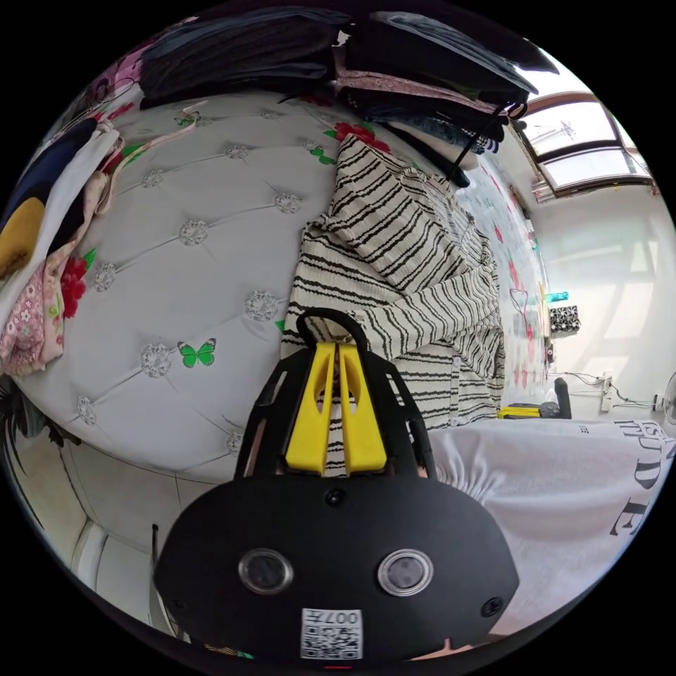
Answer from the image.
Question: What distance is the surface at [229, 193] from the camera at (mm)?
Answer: 166 millimetres.

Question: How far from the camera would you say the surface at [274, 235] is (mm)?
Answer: 192 millimetres.

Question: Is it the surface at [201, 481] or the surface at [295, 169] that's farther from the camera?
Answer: The surface at [295, 169].

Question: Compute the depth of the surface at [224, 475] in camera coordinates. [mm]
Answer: 153 millimetres.

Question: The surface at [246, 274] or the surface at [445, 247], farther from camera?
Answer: The surface at [445, 247].

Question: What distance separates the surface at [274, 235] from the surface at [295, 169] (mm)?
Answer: 118 millimetres.

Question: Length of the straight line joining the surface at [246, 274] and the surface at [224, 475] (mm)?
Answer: 205 millimetres.

